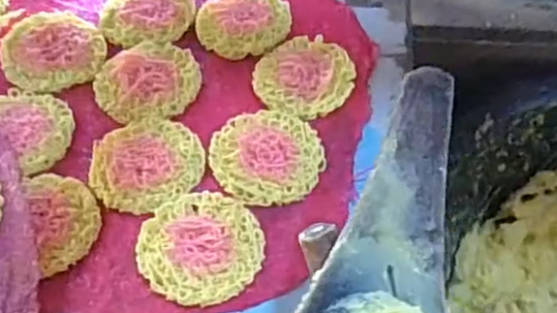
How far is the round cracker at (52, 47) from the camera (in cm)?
55.9
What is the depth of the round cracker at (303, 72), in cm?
54.0
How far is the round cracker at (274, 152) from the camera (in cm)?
49.2
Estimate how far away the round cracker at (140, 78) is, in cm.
53.9
